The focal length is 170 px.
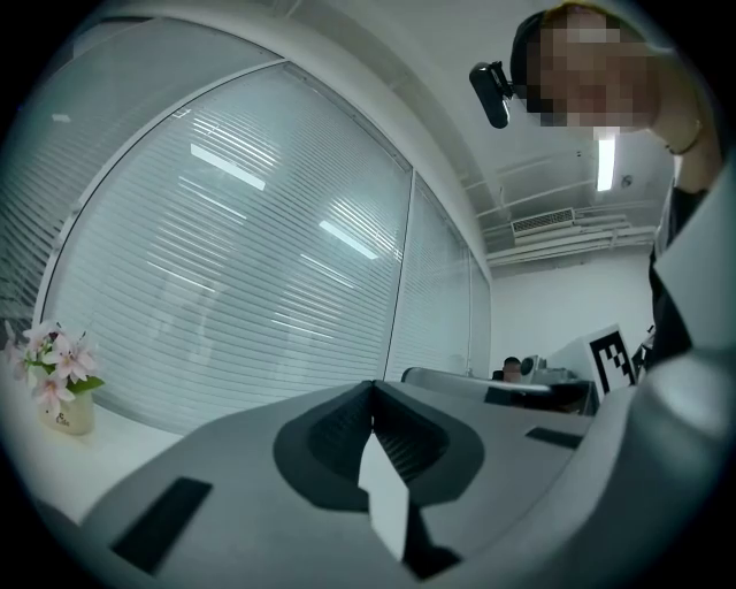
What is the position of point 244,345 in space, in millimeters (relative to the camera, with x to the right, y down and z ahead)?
(-312, 130, 376)

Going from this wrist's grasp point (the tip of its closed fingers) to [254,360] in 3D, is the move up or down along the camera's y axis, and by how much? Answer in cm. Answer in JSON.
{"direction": "down", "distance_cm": 11.8}

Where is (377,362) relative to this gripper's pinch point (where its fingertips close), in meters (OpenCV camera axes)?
(0.033, 0.223, 0.563)

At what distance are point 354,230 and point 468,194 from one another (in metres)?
2.35

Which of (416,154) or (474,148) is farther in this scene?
(474,148)

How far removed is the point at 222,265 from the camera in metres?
0.35

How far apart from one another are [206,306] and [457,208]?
6.713ft

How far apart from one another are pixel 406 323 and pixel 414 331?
78 mm

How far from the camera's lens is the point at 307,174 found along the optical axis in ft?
1.76

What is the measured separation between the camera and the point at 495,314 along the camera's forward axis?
7.163ft

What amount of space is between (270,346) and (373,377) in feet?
1.34

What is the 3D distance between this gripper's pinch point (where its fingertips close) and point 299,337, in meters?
0.43

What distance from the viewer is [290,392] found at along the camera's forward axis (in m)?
0.44

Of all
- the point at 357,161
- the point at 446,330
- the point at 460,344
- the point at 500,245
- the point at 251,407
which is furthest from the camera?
the point at 500,245

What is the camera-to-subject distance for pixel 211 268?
0.34m

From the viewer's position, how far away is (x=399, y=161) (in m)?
1.00

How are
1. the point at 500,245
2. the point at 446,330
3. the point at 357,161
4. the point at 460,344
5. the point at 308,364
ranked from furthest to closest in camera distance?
1. the point at 500,245
2. the point at 460,344
3. the point at 446,330
4. the point at 357,161
5. the point at 308,364

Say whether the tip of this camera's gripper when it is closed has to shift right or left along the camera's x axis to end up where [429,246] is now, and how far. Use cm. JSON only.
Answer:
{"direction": "right", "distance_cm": 38.7}

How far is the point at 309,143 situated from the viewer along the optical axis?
549mm

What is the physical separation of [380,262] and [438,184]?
117.8cm

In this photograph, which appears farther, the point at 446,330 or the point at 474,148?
the point at 474,148

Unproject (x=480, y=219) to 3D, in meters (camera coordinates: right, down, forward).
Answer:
(1.759, -1.184, 2.317)

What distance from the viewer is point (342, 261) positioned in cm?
60.7

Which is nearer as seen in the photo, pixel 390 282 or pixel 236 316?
pixel 236 316

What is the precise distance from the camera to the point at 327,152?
60.6 centimetres

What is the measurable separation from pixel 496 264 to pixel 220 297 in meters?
2.99

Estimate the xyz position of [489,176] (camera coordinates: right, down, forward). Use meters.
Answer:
(1.544, -1.503, 1.686)
